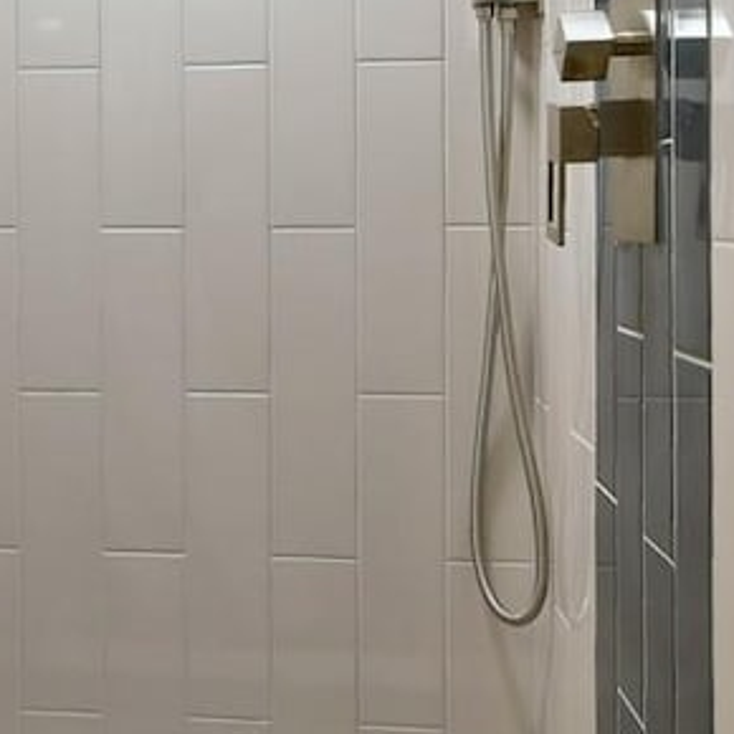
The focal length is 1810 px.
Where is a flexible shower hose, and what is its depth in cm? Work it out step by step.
Position in the image: (502, 330)
Edge pixels: (487, 6), (517, 628)
Apparent size = √((517 − 487)² + (628 − 6)²) = 623 px
True size ≈ 66.0 cm
Distance from the camera = focal length × true size ÷ apparent size = 1810 × 66.0 ÷ 623 = 191.7 cm
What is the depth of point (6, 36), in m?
2.044
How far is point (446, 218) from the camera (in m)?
1.973
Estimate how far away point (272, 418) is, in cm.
200.2
